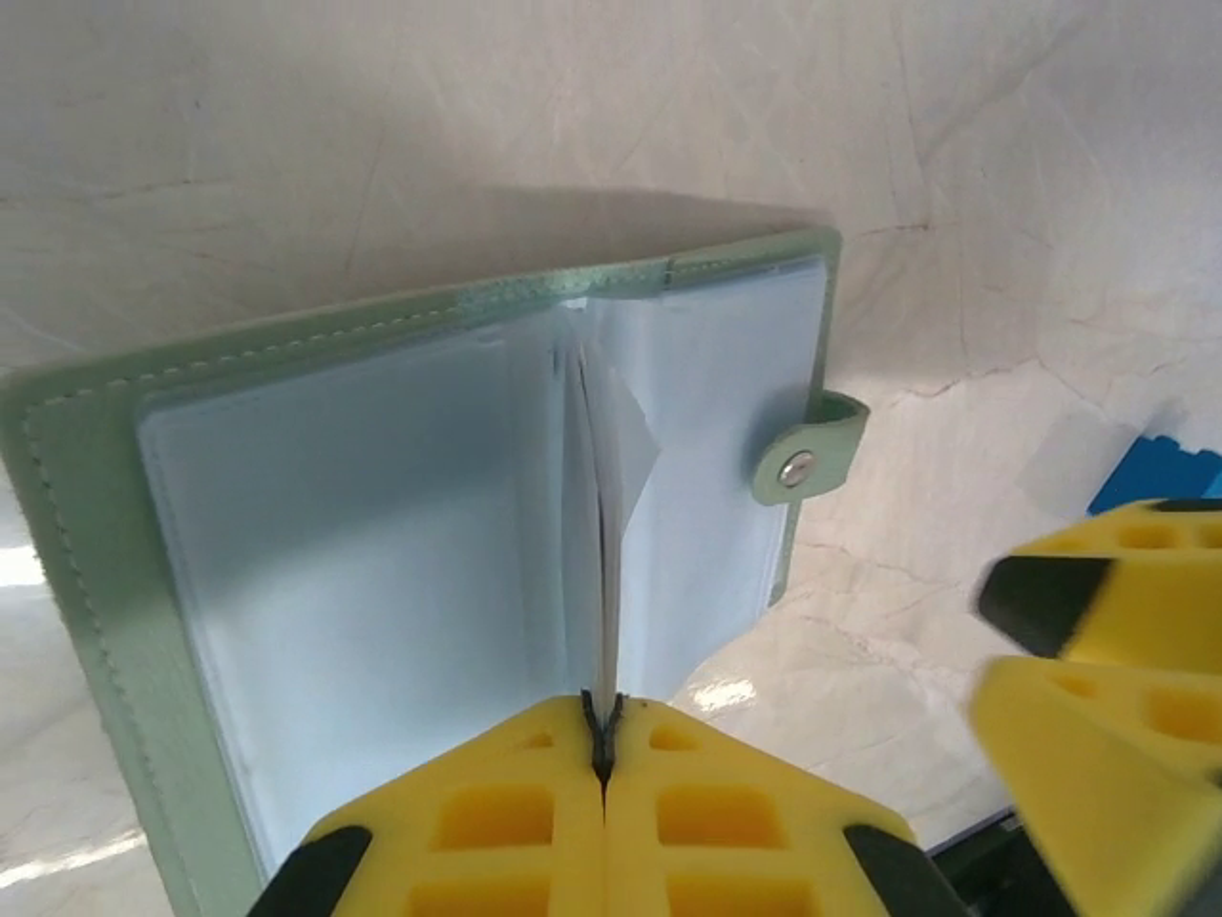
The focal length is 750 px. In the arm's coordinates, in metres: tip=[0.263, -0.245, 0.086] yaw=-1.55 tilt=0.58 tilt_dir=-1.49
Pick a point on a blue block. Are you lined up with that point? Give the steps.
Blue block: at (1156, 469)
Going straight down, the gripper lands at: (427, 544)
Error right in the picture ≈ 0.298 m
Error up in the picture ≈ -0.056 m, ignoring height (the point only appears above the landing spot because of the viewpoint)
Picture right, in the arm's axes = (cos(yaw), sin(yaw)) = (cos(-1.55), sin(-1.55)) = (0.021, -1.000)
Picture up, in the arm's axes = (-sin(yaw), cos(yaw)) = (1.000, 0.021)
Move = error right × picture right + error up × picture up = 0.298 × (0.021, -1.000) + (-0.056) × (1.000, 0.021) = (-0.050, -0.299) m
Target = tip + move = (0.263, -0.245) + (-0.050, -0.299) = (0.213, -0.544) m
Length of the move = √((-0.050)² + (-0.299)²) = 0.303 m
Lined up (within 0.02 m)? 0.303 ≥ 0.02, so no
